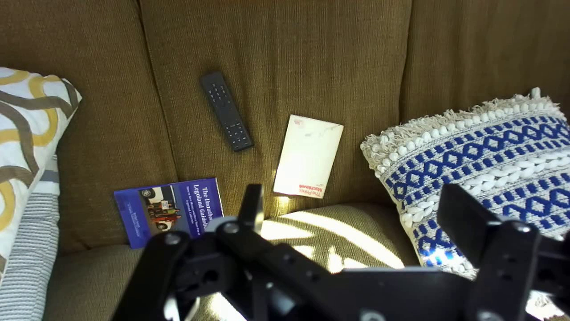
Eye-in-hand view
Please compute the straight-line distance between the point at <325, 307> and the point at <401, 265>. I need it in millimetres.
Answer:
655 mm
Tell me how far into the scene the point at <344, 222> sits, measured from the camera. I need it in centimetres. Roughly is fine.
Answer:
75 cm
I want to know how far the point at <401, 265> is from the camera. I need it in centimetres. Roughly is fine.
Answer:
66 cm
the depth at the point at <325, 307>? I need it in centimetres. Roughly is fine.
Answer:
7 cm
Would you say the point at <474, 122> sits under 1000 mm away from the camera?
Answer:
yes
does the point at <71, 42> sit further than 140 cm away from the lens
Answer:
no
